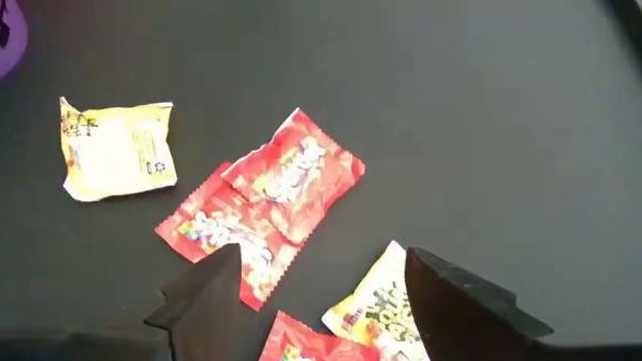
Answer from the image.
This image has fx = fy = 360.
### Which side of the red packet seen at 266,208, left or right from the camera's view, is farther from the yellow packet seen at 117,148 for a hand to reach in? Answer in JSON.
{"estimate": "right"}

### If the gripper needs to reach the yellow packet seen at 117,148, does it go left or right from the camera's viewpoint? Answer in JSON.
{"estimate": "left"}

